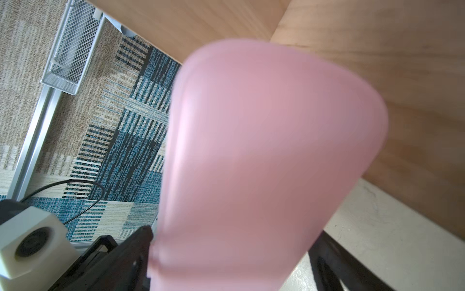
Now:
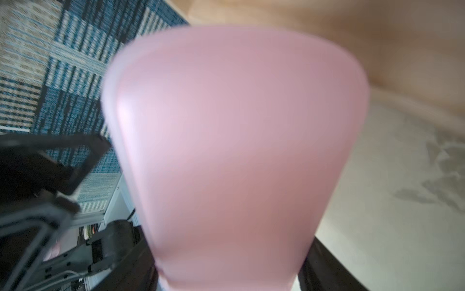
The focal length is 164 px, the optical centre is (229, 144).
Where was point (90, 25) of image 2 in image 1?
[155, 84]
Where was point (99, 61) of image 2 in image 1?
[158, 110]
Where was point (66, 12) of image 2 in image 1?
[141, 76]
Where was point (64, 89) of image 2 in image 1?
[129, 132]
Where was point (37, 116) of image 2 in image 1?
[108, 153]
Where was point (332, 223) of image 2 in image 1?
out of view
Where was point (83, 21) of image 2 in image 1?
[151, 82]
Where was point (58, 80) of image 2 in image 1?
[127, 126]
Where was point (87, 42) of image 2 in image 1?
[151, 96]
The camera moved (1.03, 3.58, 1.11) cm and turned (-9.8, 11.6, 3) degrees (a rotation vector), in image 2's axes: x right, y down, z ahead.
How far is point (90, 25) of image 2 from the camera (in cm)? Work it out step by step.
Match in image 1: (155, 84)
Lens distortion: small, but non-square pixels can throw off triangulation
Depth ≈ 39.6 cm
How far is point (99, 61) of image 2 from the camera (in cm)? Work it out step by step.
Match in image 1: (158, 110)
Lens distortion: small, but non-square pixels can throw off triangulation
Depth ≈ 44.2 cm
